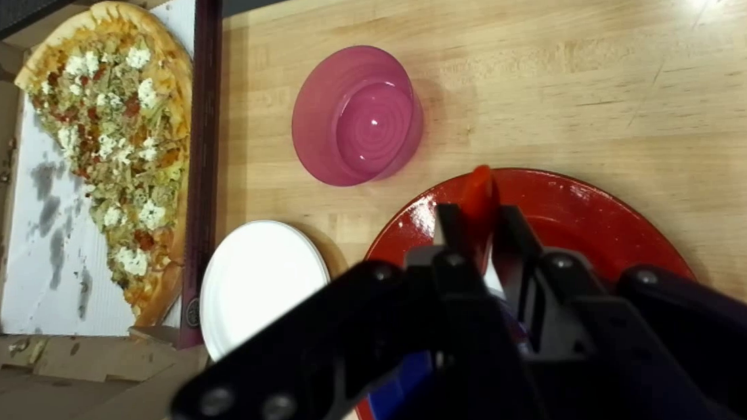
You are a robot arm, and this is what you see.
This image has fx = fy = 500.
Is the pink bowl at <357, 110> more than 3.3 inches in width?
Yes
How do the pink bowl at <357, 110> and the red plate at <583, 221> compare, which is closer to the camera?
The red plate sits closer.
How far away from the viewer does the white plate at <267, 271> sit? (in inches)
I'd estimate 18.9 inches.
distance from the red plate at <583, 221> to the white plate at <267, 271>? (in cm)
That's roughly 29.5 centimeters.
